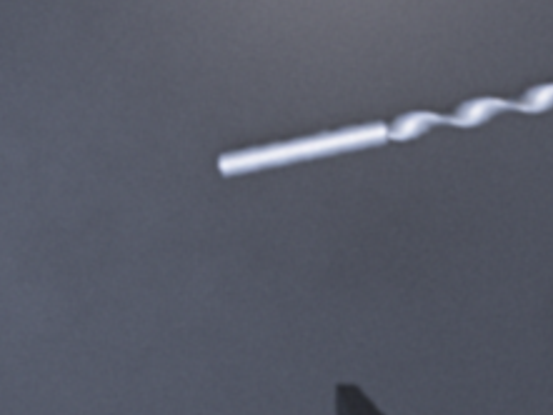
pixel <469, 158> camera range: 15.9 centimetres
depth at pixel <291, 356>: 16.7 centimetres
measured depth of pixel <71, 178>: 15.5 centimetres
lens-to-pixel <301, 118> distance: 15.5 centimetres
